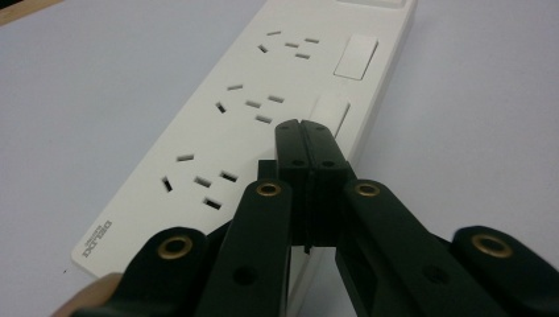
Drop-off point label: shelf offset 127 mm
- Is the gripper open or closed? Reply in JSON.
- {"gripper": "closed"}
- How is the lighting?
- The lighting is rather dim and soft, with a slight bluish cast on the surface.
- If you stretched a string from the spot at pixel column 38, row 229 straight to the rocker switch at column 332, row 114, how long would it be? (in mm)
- ~160mm
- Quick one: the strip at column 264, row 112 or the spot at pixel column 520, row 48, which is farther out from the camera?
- The spot at pixel column 520, row 48 lies farther out.
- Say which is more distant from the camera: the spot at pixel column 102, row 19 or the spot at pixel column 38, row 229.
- My answer is the spot at pixel column 102, row 19.
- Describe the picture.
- A black robotic gripper is in front of a white power strip with sockets and switches, lying on a pale surface.
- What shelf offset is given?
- The shelf offset given is 127 mm.
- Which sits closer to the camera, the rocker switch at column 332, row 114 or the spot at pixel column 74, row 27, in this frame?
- the rocker switch at column 332, row 114
